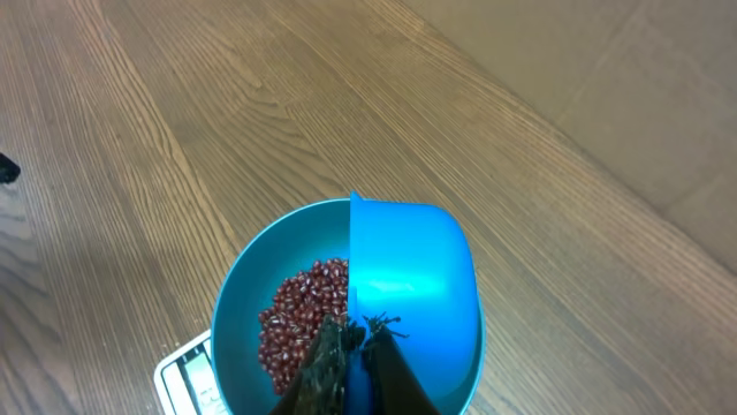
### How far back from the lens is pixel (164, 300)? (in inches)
approximately 13.1 inches

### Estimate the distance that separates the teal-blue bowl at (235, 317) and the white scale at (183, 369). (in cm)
approximately 9.0 centimetres

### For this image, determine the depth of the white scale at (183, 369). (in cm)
approximately 29.2 centimetres

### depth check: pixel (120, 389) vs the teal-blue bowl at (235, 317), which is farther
pixel (120, 389)

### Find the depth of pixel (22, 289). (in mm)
approximately 338 millimetres

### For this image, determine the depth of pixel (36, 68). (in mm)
approximately 483 millimetres

